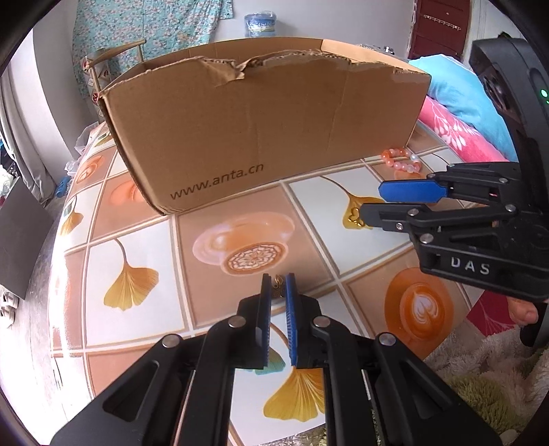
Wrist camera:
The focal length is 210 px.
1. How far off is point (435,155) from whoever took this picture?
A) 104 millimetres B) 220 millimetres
B
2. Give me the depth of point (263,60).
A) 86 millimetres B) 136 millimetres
A
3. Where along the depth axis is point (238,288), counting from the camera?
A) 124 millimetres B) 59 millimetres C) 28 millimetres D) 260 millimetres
A
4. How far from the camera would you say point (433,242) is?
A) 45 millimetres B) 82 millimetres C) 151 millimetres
B
